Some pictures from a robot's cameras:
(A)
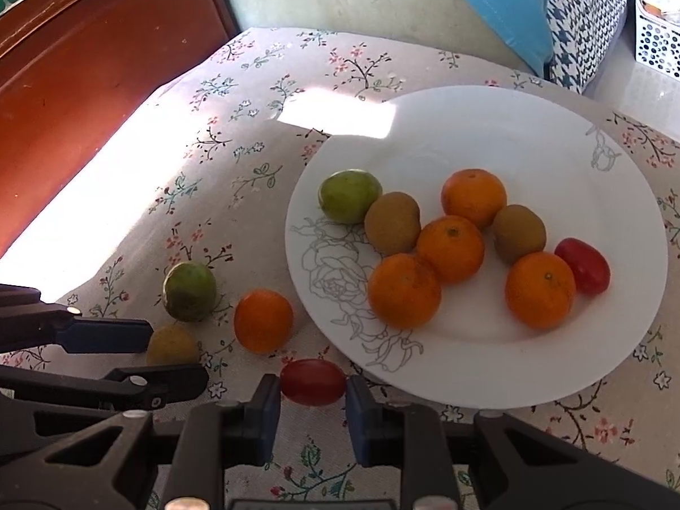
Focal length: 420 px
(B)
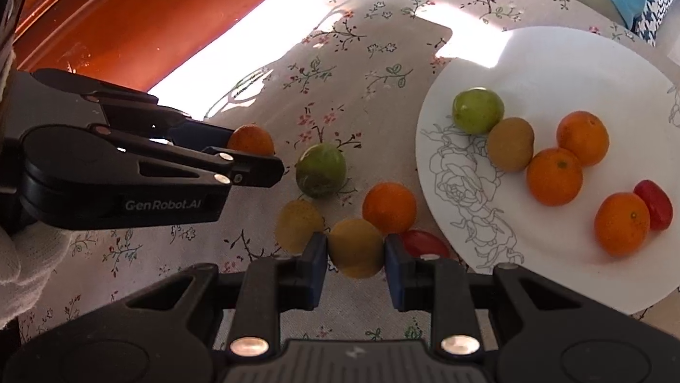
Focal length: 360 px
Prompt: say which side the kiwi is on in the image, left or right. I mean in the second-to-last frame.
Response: Right.

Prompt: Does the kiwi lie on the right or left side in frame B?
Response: Right.

